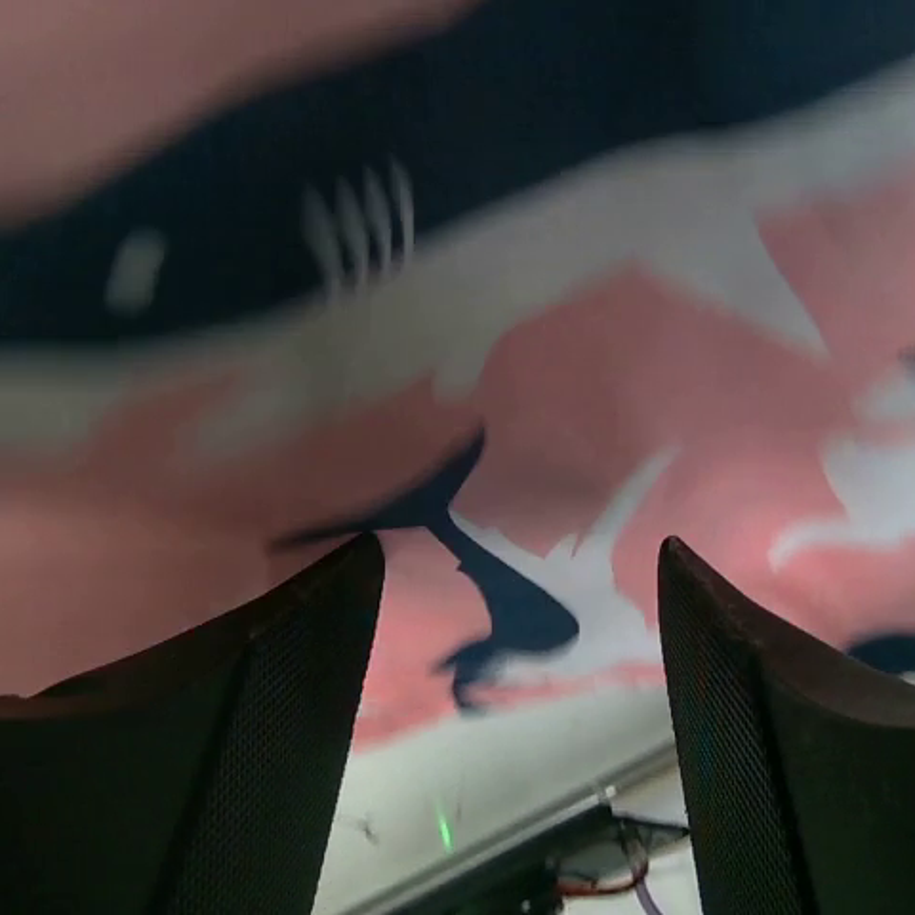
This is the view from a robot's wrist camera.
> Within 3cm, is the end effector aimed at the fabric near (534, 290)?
No
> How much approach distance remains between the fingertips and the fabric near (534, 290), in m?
Approx. 0.023m
